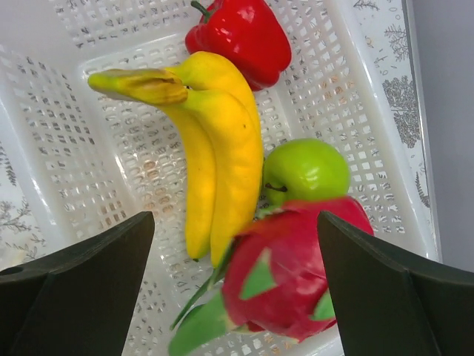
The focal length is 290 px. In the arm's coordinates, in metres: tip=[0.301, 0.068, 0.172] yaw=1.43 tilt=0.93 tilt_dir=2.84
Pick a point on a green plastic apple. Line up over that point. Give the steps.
Green plastic apple: pixel (305, 168)
Spot straight below the gripper: (212, 208)
Error right in the picture ≈ 0.071 m
Error up in the picture ≈ 0.032 m
Picture right, in the arm's axes = (cos(yaw), sin(yaw)) = (cos(1.43), sin(1.43)) = (0.140, 0.990)
Picture up, in the arm's axes = (-sin(yaw), cos(yaw)) = (-0.990, 0.140)
Move = error right · picture right + error up · picture up = 0.071 · (0.140, 0.990) + 0.032 · (-0.990, 0.140) = (-0.022, 0.075) m
Target = tip + move = (0.301, 0.068) + (-0.022, 0.075) = (0.279, 0.143) m
Distance to move = √((-0.022)² + 0.075²) = 0.078 m
Lined up to begin with (within 0.02 m)? 0.078 ≥ 0.02, so no
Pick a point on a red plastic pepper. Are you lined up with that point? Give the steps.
Red plastic pepper: pixel (239, 30)
Spot straight below the gripper: (212, 208)
Error right in the picture ≈ 0.020 m
Error up in the picture ≈ 0.147 m
Picture right, in the arm's axes = (cos(yaw), sin(yaw)) = (cos(1.43), sin(1.43)) = (0.140, 0.990)
Picture up, in the arm's axes = (-sin(yaw), cos(yaw)) = (-0.990, 0.140)
Move = error right · picture right + error up · picture up = 0.020 · (0.140, 0.990) + 0.147 · (-0.990, 0.140) = (-0.143, 0.040) m
Target = tip + move = (0.301, 0.068) + (-0.143, 0.040) = (0.158, 0.108) m
Distance to move = √((-0.143)² + 0.040²) = 0.148 m
Lined up (within 0.02 m)? 0.148 ≥ 0.02, so no
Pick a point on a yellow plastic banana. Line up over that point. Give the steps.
Yellow plastic banana: pixel (158, 88)
Spot straight below the gripper: (212, 208)
Error right in the picture ≈ -0.042 m
Error up in the picture ≈ 0.080 m
Picture right, in the arm's axes = (cos(yaw), sin(yaw)) = (cos(1.43), sin(1.43)) = (0.140, 0.990)
Picture up, in the arm's axes = (-sin(yaw), cos(yaw)) = (-0.990, 0.140)
Move = error right · picture right + error up · picture up = -0.042 · (0.140, 0.990) + 0.080 · (-0.990, 0.140) = (-0.085, -0.030) m
Target = tip + move = (0.301, 0.068) + (-0.085, -0.030) = (0.216, 0.038) m
Distance to move = √((-0.085)² + (-0.030)²) = 0.090 m
Lined up to begin with (within 0.02 m)? 0.090 ≥ 0.02, so no
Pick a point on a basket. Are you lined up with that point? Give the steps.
Basket: pixel (98, 159)
Spot straight below the gripper: (212, 208)
Error right in the picture ≈ -0.100 m
Error up in the picture ≈ 0.043 m
Picture right, in the arm's axes = (cos(yaw), sin(yaw)) = (cos(1.43), sin(1.43)) = (0.140, 0.990)
Picture up, in the arm's axes = (-sin(yaw), cos(yaw)) = (-0.990, 0.140)
Move = error right · picture right + error up · picture up = -0.100 · (0.140, 0.990) + 0.043 · (-0.990, 0.140) = (-0.057, -0.093) m
Target = tip + move = (0.301, 0.068) + (-0.057, -0.093) = (0.244, -0.025) m
Distance to move = √((-0.057)² + (-0.093)²) = 0.109 m
Lined up (within 0.02 m)? 0.109 ≥ 0.02, so no
